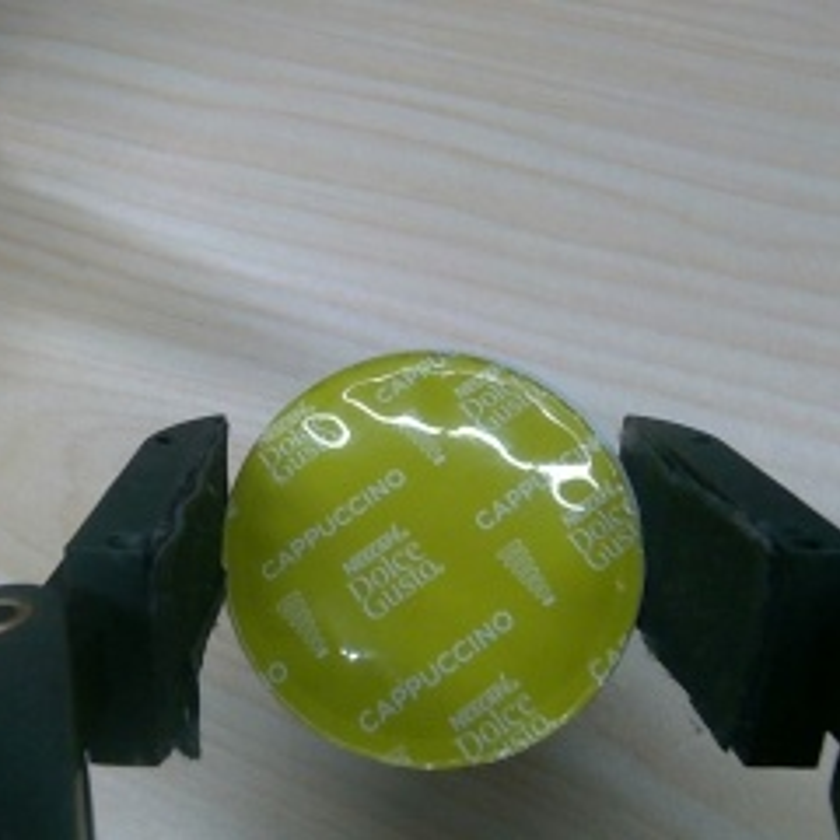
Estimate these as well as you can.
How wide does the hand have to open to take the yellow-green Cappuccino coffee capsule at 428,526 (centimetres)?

5 centimetres

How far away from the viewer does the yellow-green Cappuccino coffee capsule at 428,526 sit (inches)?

3 inches

